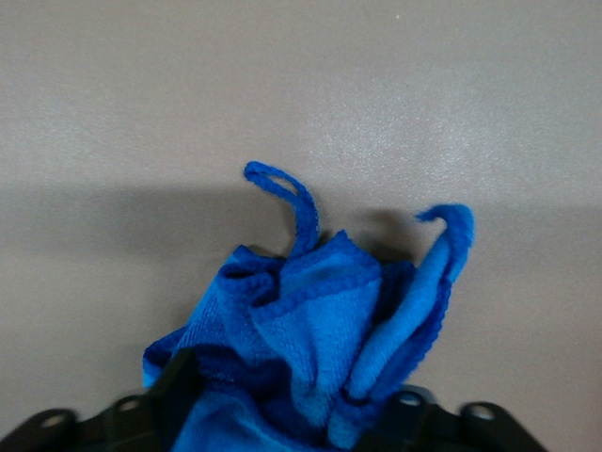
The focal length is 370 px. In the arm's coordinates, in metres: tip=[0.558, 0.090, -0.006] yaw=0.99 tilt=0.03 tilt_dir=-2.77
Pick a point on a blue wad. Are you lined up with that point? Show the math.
Blue wad: at (306, 339)
Where the gripper would land: (279, 360)
Offset right in the image ≈ 0.013 m
Offset up in the image ≈ 0.026 m
Image right, in the arm's axes = (cos(yaw), sin(yaw)) = (cos(0.99), sin(0.99)) = (0.549, 0.836)
Image up, in the arm's axes = (-sin(yaw), cos(yaw)) = (-0.836, 0.549)
Move = offset right · image right + offset up · image up = 0.013 · (0.549, 0.836) + 0.026 · (-0.836, 0.549) = (-0.015, 0.025) m
Goal = tip + move = (0.558, 0.090) + (-0.015, 0.025) = (0.543, 0.115) m
Length of the move = √((-0.015)² + 0.025²) = 0.029 m
Lined up (within 0.02 m)? 0.029 ≥ 0.02, so no
